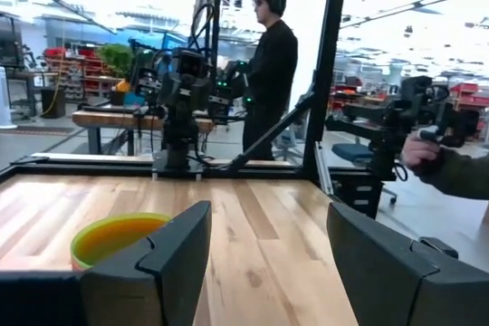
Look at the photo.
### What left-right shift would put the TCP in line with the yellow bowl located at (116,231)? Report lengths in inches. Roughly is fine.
left 6 in

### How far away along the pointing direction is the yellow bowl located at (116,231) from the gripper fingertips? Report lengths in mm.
~183 mm

